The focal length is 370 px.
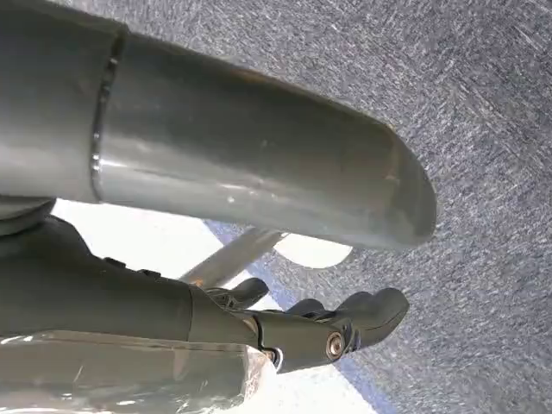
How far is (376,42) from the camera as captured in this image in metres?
0.614

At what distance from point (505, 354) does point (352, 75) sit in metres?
0.655

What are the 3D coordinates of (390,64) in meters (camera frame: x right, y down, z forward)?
(0.194, -0.242, 0.618)

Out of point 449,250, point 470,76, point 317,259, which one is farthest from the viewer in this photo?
point 317,259

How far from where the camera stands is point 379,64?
2.069 ft

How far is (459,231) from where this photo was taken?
68.4 centimetres

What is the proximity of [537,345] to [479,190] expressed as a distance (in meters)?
0.348

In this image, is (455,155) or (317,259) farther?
(317,259)

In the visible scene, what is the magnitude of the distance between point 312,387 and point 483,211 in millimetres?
952

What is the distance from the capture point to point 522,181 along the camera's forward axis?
569 millimetres

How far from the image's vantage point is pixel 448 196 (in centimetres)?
66.4

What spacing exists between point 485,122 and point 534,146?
81 millimetres

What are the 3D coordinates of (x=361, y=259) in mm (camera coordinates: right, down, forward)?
(206, 124, 876)

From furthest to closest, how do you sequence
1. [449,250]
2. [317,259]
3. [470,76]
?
[317,259] > [449,250] > [470,76]

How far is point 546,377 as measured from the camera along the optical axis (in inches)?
27.71

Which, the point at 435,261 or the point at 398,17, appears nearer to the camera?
the point at 398,17

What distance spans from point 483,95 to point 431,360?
0.650 m

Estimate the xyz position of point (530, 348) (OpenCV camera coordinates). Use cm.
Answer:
(50.8, 28.3, 69.9)

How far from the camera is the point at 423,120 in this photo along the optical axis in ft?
2.058

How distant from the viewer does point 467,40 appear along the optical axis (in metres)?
0.529

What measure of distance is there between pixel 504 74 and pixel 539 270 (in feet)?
1.141

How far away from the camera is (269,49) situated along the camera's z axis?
0.754 m

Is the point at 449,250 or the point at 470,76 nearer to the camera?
the point at 470,76
